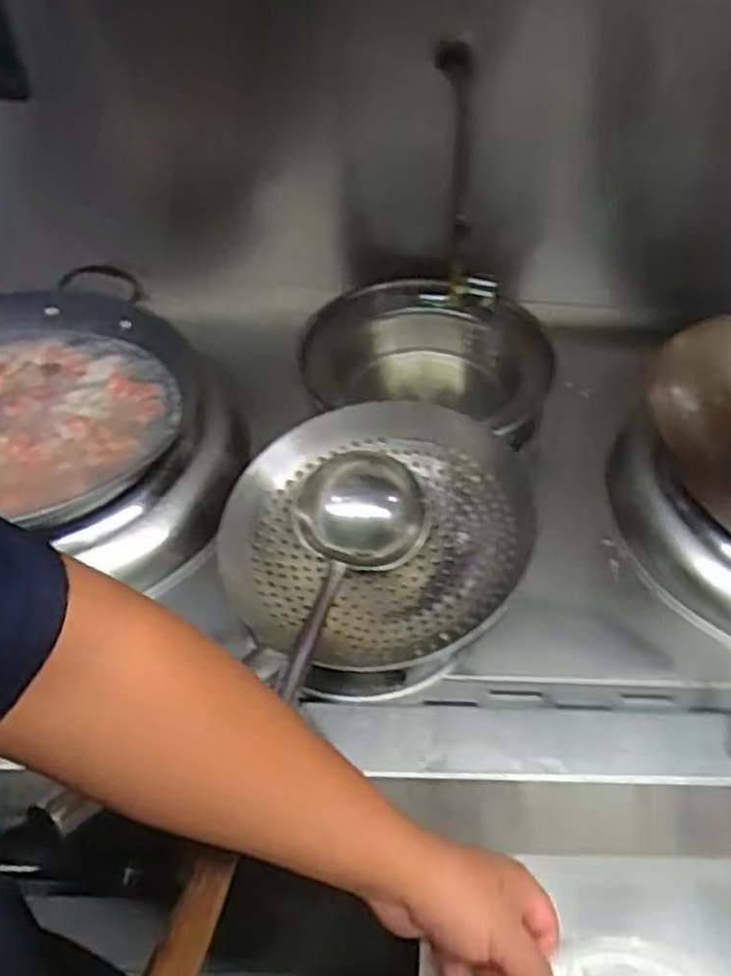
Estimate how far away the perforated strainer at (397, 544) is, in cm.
76.2
